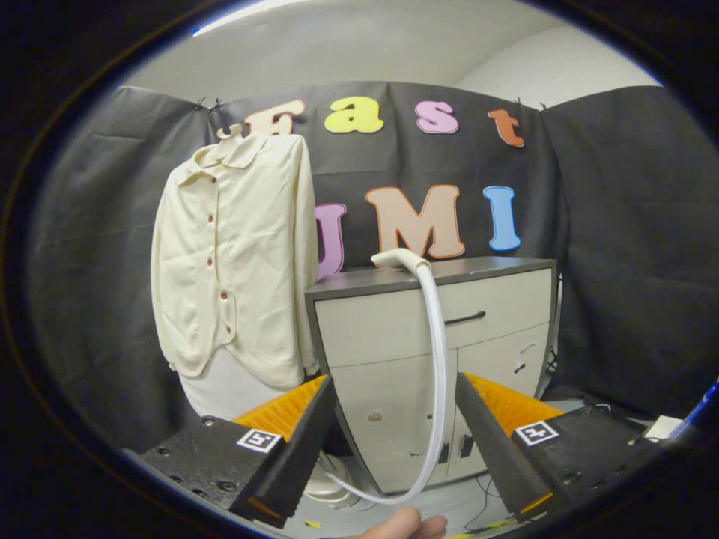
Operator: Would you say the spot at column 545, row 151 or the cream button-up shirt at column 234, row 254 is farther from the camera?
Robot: The spot at column 545, row 151.
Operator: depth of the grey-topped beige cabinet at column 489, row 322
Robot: About 16.2 inches.
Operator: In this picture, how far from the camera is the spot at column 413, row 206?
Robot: About 32.3 inches.
